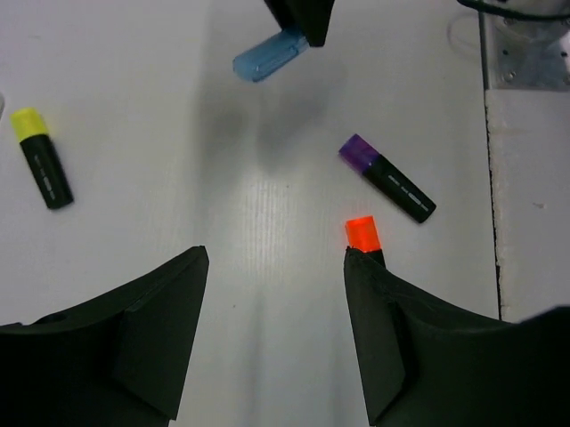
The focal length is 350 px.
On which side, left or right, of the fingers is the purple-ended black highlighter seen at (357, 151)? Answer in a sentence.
From the hand's current position, the purple-ended black highlighter seen at (357, 151) is to the right.
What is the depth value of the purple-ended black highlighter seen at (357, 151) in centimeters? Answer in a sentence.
From the viewpoint of this photo, the purple-ended black highlighter seen at (357, 151) is 33.2 cm away.
